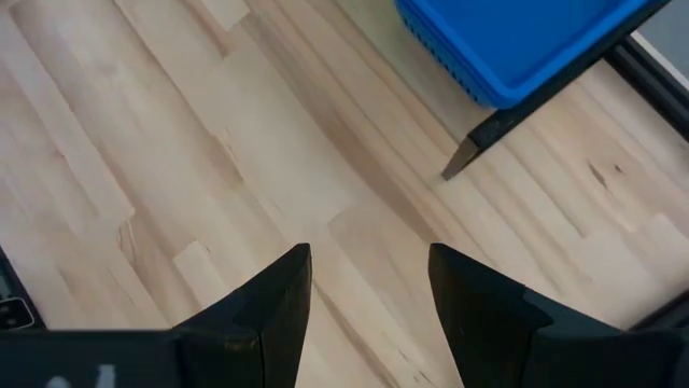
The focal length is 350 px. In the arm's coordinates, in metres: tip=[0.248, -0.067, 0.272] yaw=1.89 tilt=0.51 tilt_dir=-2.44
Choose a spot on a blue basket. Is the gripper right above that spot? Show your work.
Blue basket: at (503, 43)
Where the gripper would land: (404, 242)
Error right in the picture ≈ 0.070 m
Error up in the picture ≈ 0.129 m
Picture right, in the arm's axes = (cos(yaw), sin(yaw)) = (cos(1.89), sin(1.89)) = (-0.314, 0.949)
Picture up, in the arm's axes = (-sin(yaw), cos(yaw)) = (-0.949, -0.314)
Move = error right × picture right + error up × picture up = 0.070 × (-0.314, 0.949) + 0.129 × (-0.949, -0.314) = (-0.144, 0.026) m
Goal = tip + move = (0.248, -0.067) + (-0.144, 0.026) = (0.104, -0.041) m
Length of the move = √((-0.144)² + 0.026²) = 0.146 m
Lined up (within 0.02 m)? 0.146 ≥ 0.02, so no
